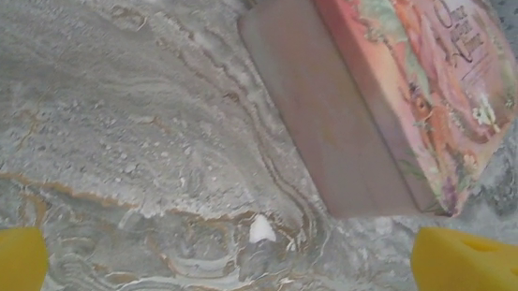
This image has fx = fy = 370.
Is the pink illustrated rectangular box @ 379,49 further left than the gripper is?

No

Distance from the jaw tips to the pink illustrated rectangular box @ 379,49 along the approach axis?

14.5 cm

